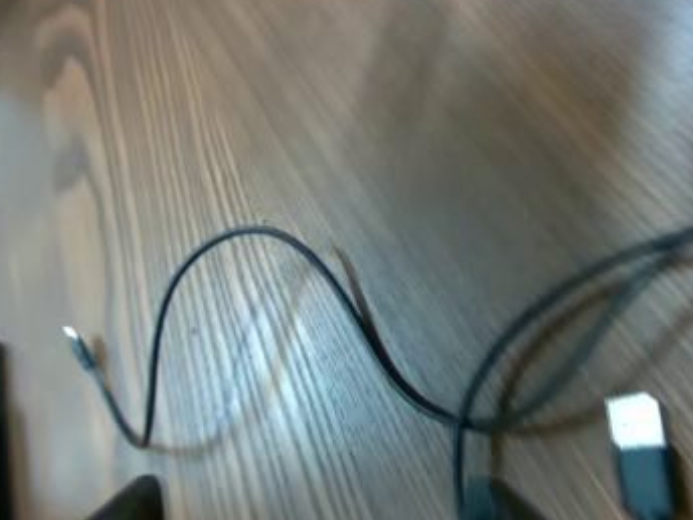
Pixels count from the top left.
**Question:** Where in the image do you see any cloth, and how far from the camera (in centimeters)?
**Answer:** I can't spot any cloth.

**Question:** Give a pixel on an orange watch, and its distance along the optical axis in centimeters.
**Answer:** I can't find the orange watch in this picture.

